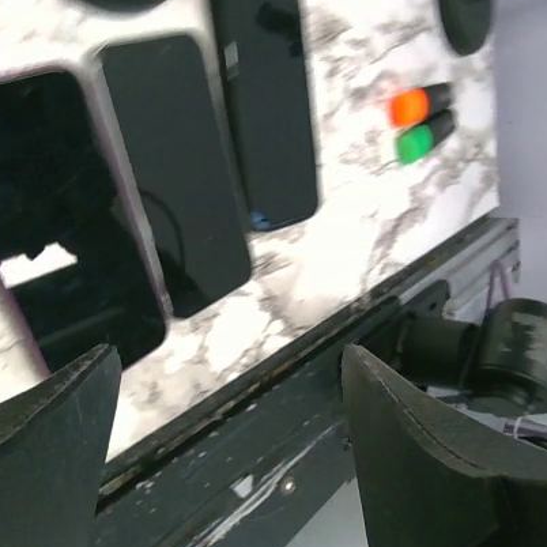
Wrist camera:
**Question:** The green button is the destination. Which way should the dark phone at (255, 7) be pushed: left or right?
**Answer:** right

**Question:** In image coordinates, must the dark phone move up or down to reach the green button?
**Answer:** down

**Question:** For the green button to reach the dark phone, which depth direction relative to the camera is needed: farther or closer?
**Answer:** closer

